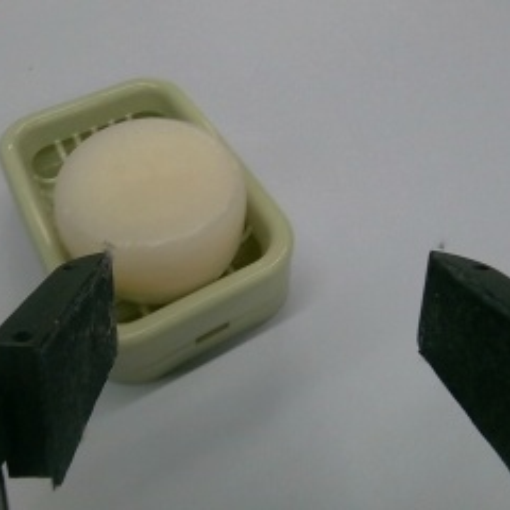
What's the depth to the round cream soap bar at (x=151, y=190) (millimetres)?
154 millimetres

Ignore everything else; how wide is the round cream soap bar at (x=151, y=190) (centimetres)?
6 centimetres

